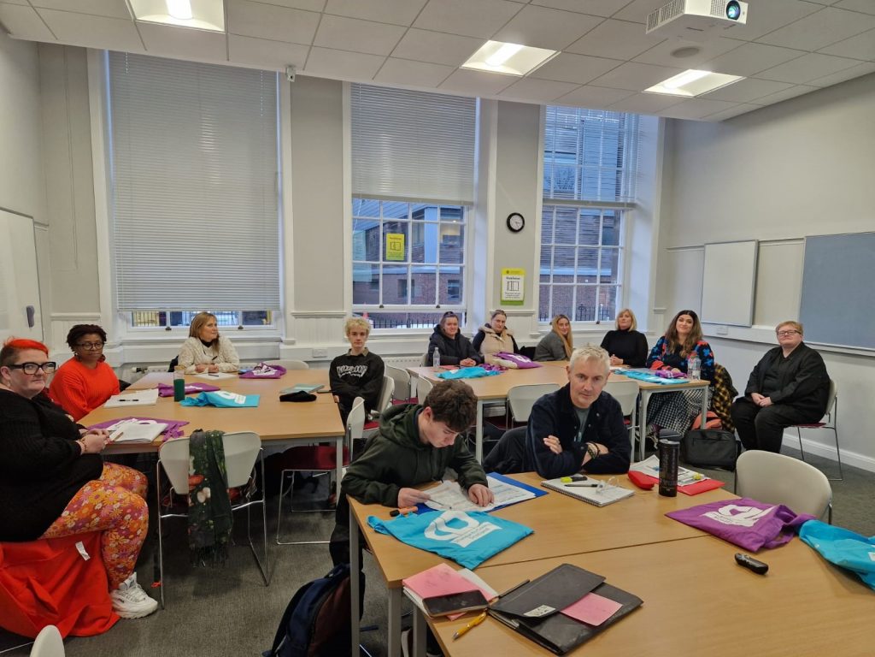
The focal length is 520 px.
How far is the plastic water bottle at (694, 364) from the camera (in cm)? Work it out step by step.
Opposite edges: (694, 351), (693, 380)
Actual size across the view ≈ 26.0 cm
Apparent size = sqrt((694 - 693)^2 + (380 - 351)^2) = 29 px
Depth = focal length * actual size / apparent size = 520 * 26.0 / 29 = 466.2 cm
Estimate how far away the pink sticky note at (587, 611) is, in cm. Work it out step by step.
Opposite edges: (560, 612), (621, 604)
Actual size across the view ≈ 15.8 cm
Apparent size = sqrt((621 - 560)^2 + (612 - 604)^2) = 62 px
Depth = focal length * actual size / apparent size = 520 * 15.8 / 62 = 132.5 cm
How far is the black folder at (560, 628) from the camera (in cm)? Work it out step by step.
Opposite edges: (490, 611), (642, 601)
Actual size across the view ≈ 39.3 cm
Apparent size = sqrt((642 - 490)^2 + (611 - 601)^2) = 152 px
Depth = focal length * actual size / apparent size = 520 * 39.3 / 152 = 134.4 cm
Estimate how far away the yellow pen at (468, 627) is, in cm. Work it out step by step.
Opposite edges: (452, 638), (488, 613)
Actual size across the view ≈ 10.7 cm
Apparent size = sqrt((488 - 452)^2 + (638 - 613)^2) = 44 px
Depth = focal length * actual size / apparent size = 520 * 10.7 / 44 = 126.5 cm
